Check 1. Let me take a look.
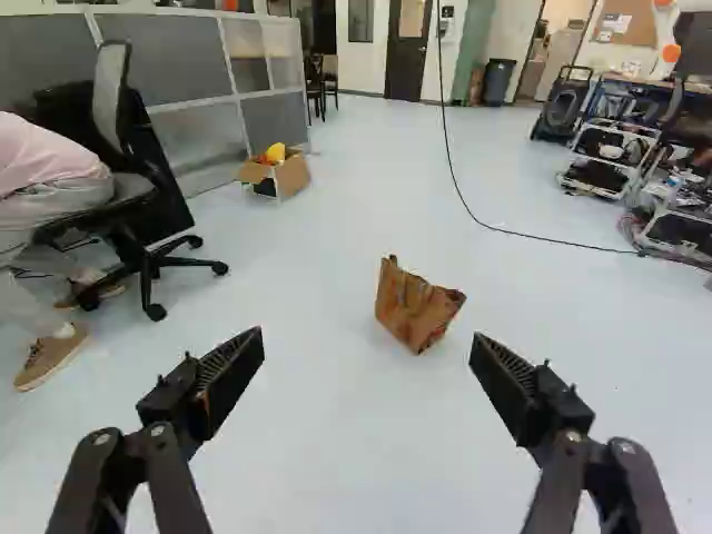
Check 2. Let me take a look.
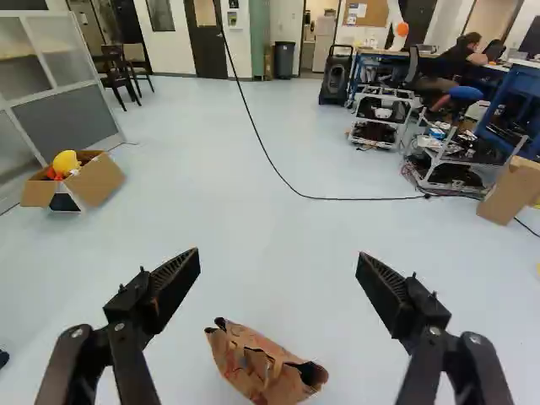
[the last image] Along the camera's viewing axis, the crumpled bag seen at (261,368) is 586mm out.
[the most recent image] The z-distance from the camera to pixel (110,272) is 1070mm.
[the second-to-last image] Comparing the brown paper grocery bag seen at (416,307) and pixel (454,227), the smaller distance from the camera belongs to the brown paper grocery bag seen at (416,307).
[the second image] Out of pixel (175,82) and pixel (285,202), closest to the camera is pixel (285,202).
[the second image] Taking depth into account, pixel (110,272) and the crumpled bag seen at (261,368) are 985mm apart.
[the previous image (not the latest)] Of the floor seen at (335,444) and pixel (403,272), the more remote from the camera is pixel (403,272).
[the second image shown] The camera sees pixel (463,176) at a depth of 1729mm.
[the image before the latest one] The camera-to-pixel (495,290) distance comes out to 1434mm.
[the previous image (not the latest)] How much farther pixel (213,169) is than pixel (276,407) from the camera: 1302mm.
